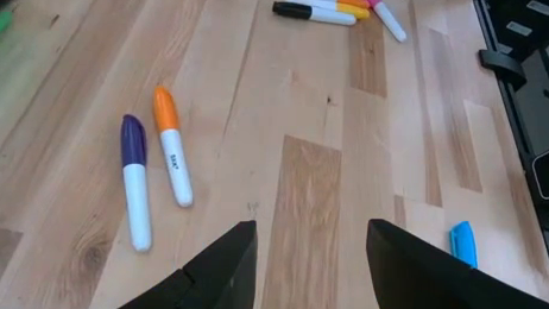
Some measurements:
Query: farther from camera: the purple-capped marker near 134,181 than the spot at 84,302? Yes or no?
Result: yes
